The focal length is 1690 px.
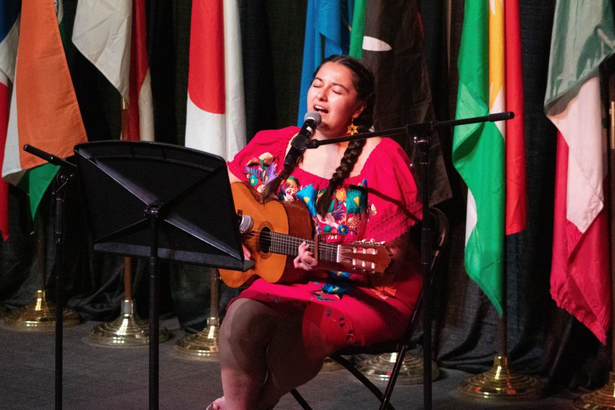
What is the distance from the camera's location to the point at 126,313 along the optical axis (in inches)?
363

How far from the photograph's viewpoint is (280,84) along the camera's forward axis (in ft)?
30.4

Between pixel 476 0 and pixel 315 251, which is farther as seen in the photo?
pixel 476 0

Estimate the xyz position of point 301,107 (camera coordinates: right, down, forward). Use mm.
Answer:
(-27, -446, 7709)

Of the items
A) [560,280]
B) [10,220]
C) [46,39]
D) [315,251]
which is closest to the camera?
[315,251]

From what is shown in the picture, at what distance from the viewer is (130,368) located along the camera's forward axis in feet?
26.2

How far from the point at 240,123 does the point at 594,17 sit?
7.97ft

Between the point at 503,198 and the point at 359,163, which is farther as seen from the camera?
the point at 503,198

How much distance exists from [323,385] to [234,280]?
2.27 m

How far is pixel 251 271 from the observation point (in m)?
5.13

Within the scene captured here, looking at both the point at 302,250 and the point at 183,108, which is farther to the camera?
the point at 183,108

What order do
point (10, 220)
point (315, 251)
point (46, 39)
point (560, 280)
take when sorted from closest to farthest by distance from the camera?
1. point (315, 251)
2. point (560, 280)
3. point (46, 39)
4. point (10, 220)

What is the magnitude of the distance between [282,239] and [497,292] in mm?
2255

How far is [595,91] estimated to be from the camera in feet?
21.2

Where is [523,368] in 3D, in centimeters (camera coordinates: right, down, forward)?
(97, 74, 763)

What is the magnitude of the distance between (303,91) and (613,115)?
1760 mm

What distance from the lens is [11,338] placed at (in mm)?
9160

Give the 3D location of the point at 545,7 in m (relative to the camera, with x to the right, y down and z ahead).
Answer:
(1.05, -0.87, 7.43)

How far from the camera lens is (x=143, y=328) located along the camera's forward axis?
916 centimetres

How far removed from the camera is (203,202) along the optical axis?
410cm

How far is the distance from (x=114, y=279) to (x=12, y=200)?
1047 millimetres

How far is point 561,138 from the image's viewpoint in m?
6.77

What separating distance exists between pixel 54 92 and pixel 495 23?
290 centimetres
